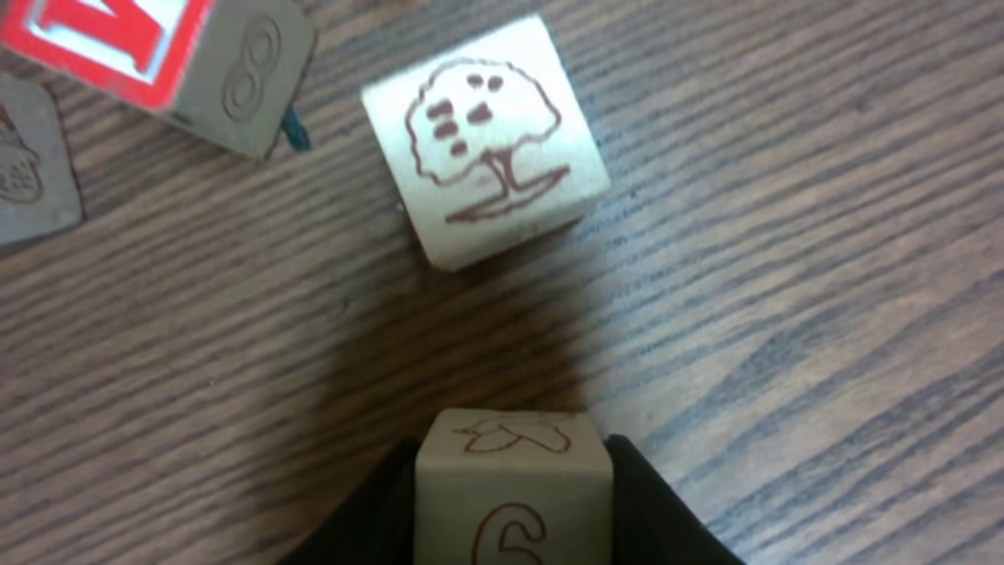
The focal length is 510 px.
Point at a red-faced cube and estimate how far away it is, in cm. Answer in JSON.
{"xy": [200, 60], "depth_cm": 7.8}
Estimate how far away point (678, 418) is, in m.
0.105
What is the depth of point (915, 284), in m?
0.104
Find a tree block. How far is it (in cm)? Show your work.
Location: (40, 196)
Opposite edges: (40, 87), (40, 236)
Span in the image = 236 - 87 = 149 px
Physical span ≈ 3.1 cm
Depth = focal length * physical span / span in the image = 510 * 3.1 / 149 = 10.6 cm
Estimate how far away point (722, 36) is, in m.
0.104
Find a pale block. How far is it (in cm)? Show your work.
Location: (476, 115)
Opposite edges: (397, 184), (578, 106)
Span in the image = sqrt((578 - 397)^2 + (184 - 106)^2) = 197 px
Physical span ≈ 2.9 cm
Depth = focal length * physical span / span in the image = 510 * 2.9 / 197 = 7.5 cm
